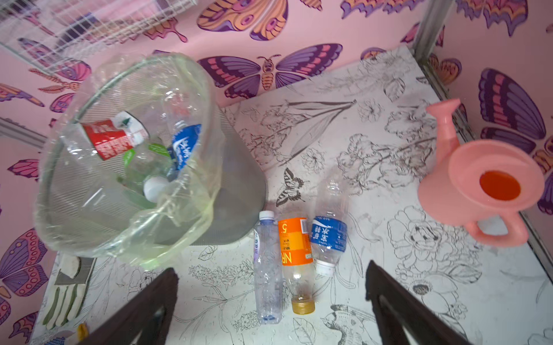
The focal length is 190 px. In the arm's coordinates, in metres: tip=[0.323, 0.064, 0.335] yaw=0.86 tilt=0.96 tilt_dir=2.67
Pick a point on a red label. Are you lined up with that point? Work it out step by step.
Red label: at (110, 139)
Going straight down, the gripper lands at: (325, 274)
Gap right in the picture ~ -0.245 m
Gap up in the picture ~ 0.152 m
Picture right, in the arm's axes = (cos(yaw), sin(yaw)) = (cos(0.86), sin(0.86)) = (0.652, 0.758)
Picture up, in the arm's axes = (-sin(yaw), cos(yaw)) = (-0.758, 0.652)
Move = gap right * picture right + gap up * picture up = -0.245 * (0.652, 0.758) + 0.152 * (-0.758, 0.652) = (-0.275, -0.087) m
New position = tip + move = (0.323, 0.064) + (-0.275, -0.087) = (0.048, -0.023) m
Length of the move = sqrt((-0.275)**2 + (-0.087)**2) = 0.288 m
Lined up (within 0.02 m)? 0.288 >= 0.02, so no
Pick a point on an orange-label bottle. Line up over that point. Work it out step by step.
Orange-label bottle: at (294, 242)
Going straight down, the gripper lands at: (325, 274)
Gap right in the picture ~ -0.048 m
Gap up in the picture ~ 0.048 m
Picture right, in the arm's axes = (cos(yaw), sin(yaw)) = (cos(0.86), sin(0.86)) = (0.652, 0.758)
Picture up, in the arm's axes = (-sin(yaw), cos(yaw)) = (-0.758, 0.652)
Move = gap right * picture right + gap up * picture up = -0.048 * (0.652, 0.758) + 0.048 * (-0.758, 0.652) = (-0.068, -0.005) m
New position = tip + move = (0.323, 0.064) + (-0.068, -0.005) = (0.255, 0.059) m
Length of the move = sqrt((-0.068)**2 + (-0.005)**2) = 0.068 m
Lined up before moving (within 0.02 m)? 0.068 >= 0.02, so no
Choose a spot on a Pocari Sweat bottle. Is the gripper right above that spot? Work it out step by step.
Pocari Sweat bottle: at (329, 229)
Going straight down, the gripper lands at: (325, 274)
Gap right in the picture ~ 0.016 m
Gap up in the picture ~ 0.066 m
Picture right, in the arm's axes = (cos(yaw), sin(yaw)) = (cos(0.86), sin(0.86)) = (0.652, 0.758)
Picture up, in the arm's axes = (-sin(yaw), cos(yaw)) = (-0.758, 0.652)
Move = gap right * picture right + gap up * picture up = 0.016 * (0.652, 0.758) + 0.066 * (-0.758, 0.652) = (-0.040, 0.055) m
New position = tip + move = (0.323, 0.064) + (-0.040, 0.055) = (0.283, 0.119) m
Length of the move = sqrt((-0.040)**2 + 0.055**2) = 0.068 m
Lined up (within 0.02 m)? 0.068 >= 0.02, so no
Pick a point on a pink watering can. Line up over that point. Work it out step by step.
Pink watering can: at (484, 181)
Going straight down, the gripper lands at: (325, 274)
Gap right in the picture ~ 0.228 m
Gap up in the picture ~ 0.106 m
Picture right, in the arm's axes = (cos(yaw), sin(yaw)) = (cos(0.86), sin(0.86)) = (0.652, 0.758)
Picture up, in the arm's axes = (-sin(yaw), cos(yaw)) = (-0.758, 0.652)
Move = gap right * picture right + gap up * picture up = 0.228 * (0.652, 0.758) + 0.106 * (-0.758, 0.652) = (0.068, 0.242) m
New position = tip + move = (0.323, 0.064) + (0.068, 0.242) = (0.391, 0.306) m
Length of the move = sqrt(0.068**2 + 0.242**2) = 0.251 m
Lined up before moving (within 0.02 m)? 0.251 >= 0.02, so no
